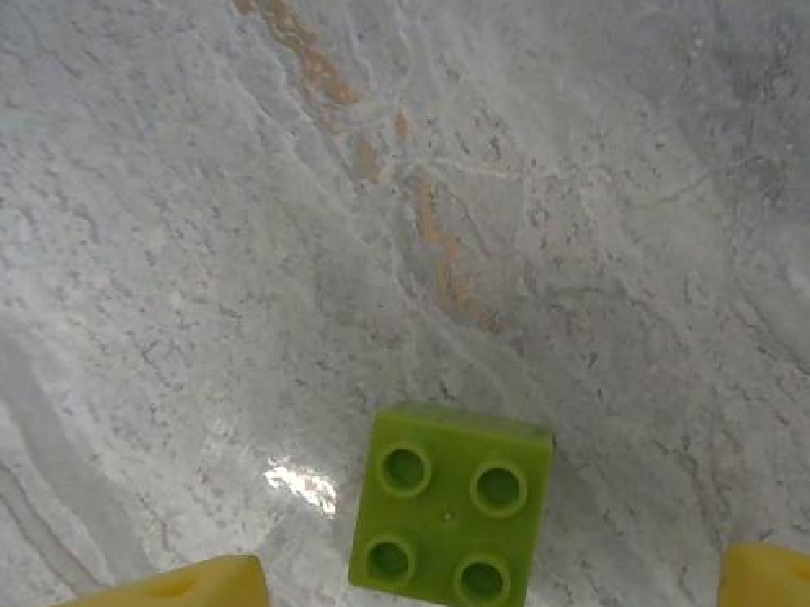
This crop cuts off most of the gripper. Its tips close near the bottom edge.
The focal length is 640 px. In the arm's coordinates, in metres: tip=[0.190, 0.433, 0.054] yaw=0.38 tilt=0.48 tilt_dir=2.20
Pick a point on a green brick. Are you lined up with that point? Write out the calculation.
Green brick: pixel (451, 509)
Spot straight below the gripper: (503, 550)
Offset right in the picture: about -0.009 m
Offset up in the picture: about 0.007 m
Picture right, in the arm's axes = (cos(yaw), sin(yaw)) = (cos(0.38), sin(0.38)) = (0.929, 0.371)
Picture up, in the arm's axes = (-sin(yaw), cos(yaw)) = (-0.371, 0.929)
Move = offset right * picture right + offset up * picture up = -0.009 * (0.929, 0.371) + 0.007 * (-0.371, 0.929) = (-0.011, 0.003) m
New position = tip + move = (0.190, 0.433) + (-0.011, 0.003) = (0.179, 0.436) m
Distance to move = sqrt((-0.011)^2 + 0.003^2) = 0.011 m
Lined up (within 0.02 m)? 0.011 < 0.02, so yes
